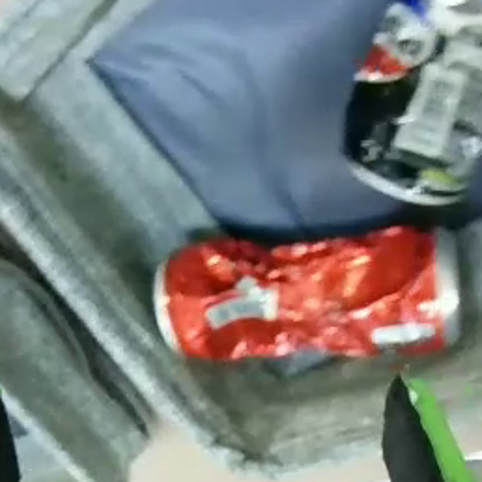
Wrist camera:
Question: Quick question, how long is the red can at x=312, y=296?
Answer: roughly 0.127 metres

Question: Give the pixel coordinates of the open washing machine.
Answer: no open washing machine visible

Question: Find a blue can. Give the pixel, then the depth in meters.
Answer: not in frame

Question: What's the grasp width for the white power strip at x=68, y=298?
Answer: no white power strip in view

